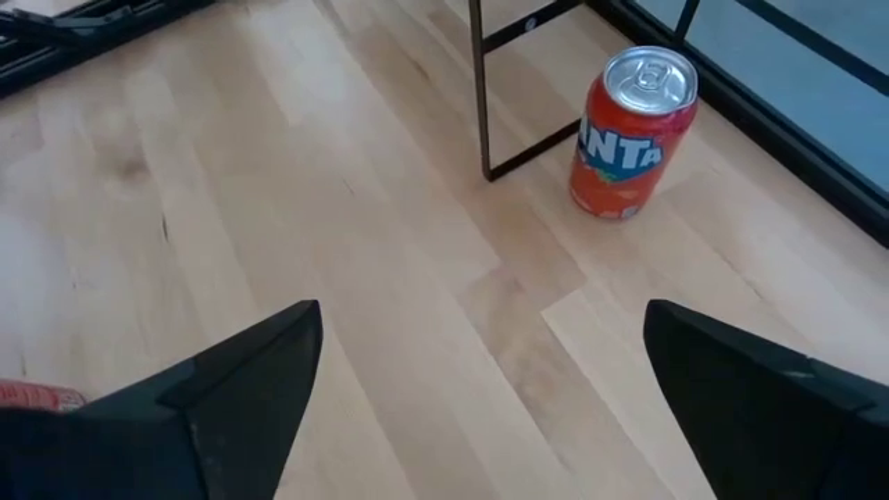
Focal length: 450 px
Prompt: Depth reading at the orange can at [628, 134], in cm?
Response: about 27 cm

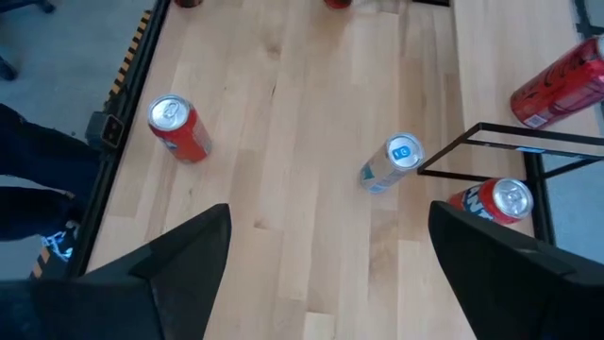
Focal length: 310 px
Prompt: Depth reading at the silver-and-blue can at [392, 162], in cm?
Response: about 40 cm

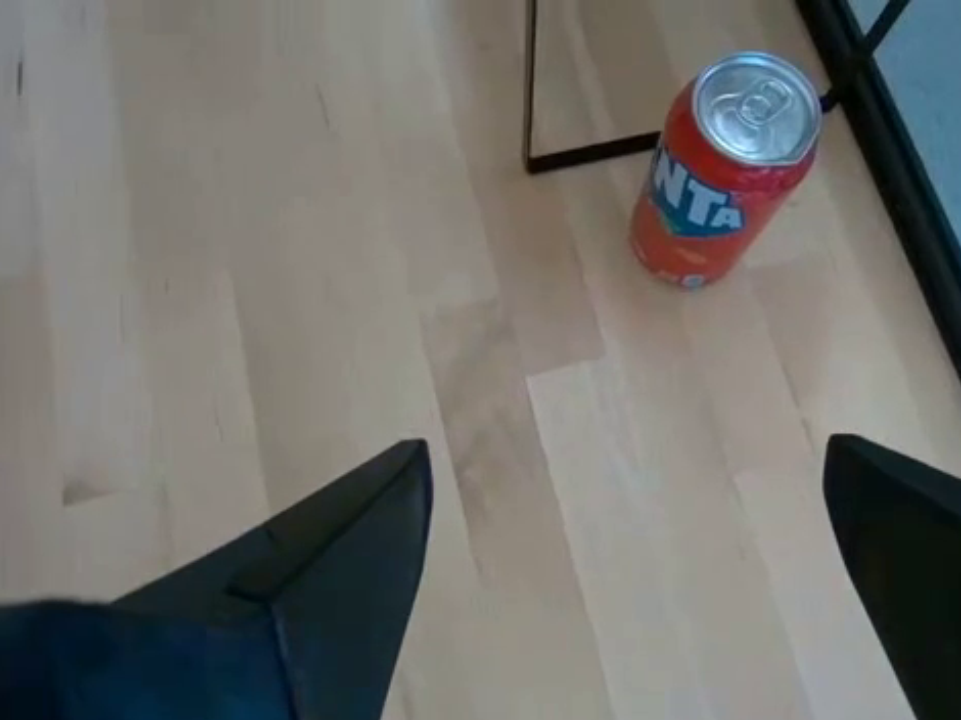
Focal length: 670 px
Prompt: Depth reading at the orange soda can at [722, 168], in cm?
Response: about 27 cm

